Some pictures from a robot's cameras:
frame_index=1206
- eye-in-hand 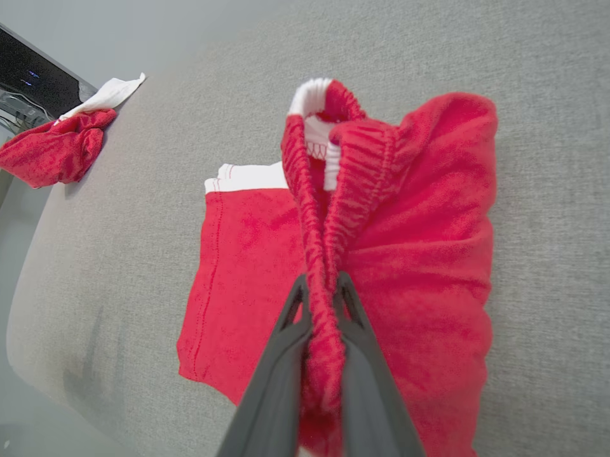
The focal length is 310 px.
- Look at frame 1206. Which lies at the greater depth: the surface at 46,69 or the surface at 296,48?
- the surface at 46,69
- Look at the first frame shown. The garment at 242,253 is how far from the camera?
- 218 millimetres
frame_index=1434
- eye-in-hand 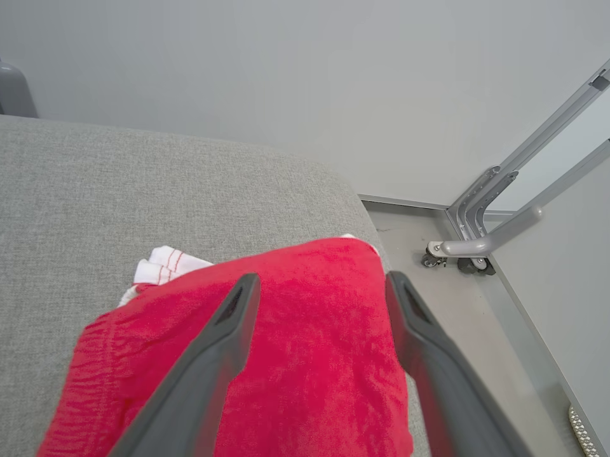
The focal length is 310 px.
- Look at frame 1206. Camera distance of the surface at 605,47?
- 153 millimetres
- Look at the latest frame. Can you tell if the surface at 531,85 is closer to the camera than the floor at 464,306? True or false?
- true
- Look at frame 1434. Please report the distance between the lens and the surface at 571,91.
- 607 millimetres
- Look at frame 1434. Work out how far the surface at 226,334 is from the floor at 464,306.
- 824 millimetres
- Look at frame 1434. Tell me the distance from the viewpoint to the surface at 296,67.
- 509 millimetres
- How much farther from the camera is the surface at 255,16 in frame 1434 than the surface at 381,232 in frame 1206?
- 313 millimetres
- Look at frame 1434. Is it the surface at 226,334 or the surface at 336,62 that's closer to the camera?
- the surface at 226,334
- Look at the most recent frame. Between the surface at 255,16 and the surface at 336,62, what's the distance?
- 143 millimetres
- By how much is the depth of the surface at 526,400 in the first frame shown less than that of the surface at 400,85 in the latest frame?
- 434 millimetres
